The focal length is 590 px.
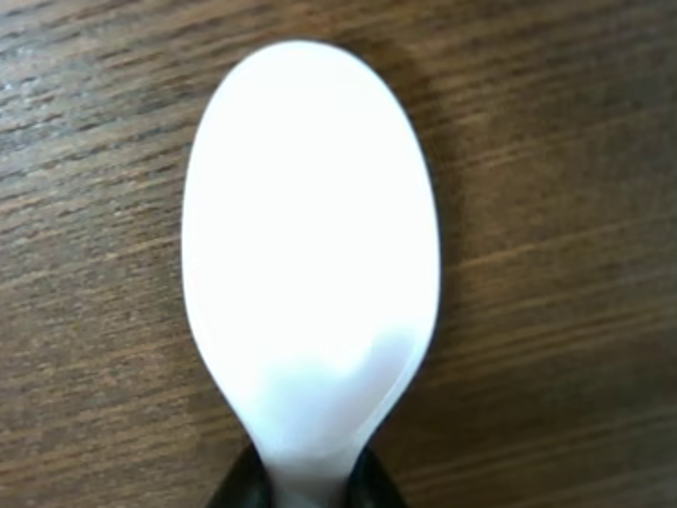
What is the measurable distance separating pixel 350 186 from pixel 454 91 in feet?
0.06

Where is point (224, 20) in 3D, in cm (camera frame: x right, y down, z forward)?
(-1.4, -2.8, 7.2)

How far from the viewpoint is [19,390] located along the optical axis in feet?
0.28

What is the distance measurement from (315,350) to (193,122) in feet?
0.11

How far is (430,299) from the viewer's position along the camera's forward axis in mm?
79

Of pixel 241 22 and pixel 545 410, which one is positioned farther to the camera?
pixel 545 410

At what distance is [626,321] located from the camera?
91 millimetres

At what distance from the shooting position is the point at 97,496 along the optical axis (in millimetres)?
95

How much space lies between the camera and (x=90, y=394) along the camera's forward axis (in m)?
0.09

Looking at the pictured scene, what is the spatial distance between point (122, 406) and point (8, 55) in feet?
0.17

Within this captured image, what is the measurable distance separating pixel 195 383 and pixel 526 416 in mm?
53

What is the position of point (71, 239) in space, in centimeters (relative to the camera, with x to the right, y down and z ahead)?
(-3.7, -0.2, 7.9)

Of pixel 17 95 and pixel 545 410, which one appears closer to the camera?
pixel 17 95

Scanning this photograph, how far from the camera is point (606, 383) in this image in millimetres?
95

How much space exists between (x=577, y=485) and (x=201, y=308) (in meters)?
0.07

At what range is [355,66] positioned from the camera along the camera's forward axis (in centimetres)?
7.1

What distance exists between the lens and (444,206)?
82 millimetres

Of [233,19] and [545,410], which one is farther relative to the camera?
[545,410]

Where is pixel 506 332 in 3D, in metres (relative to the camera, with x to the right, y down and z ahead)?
(0.025, 0.012, 0.090)

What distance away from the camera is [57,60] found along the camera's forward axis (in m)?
0.07

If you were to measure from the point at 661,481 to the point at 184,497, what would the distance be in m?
0.08
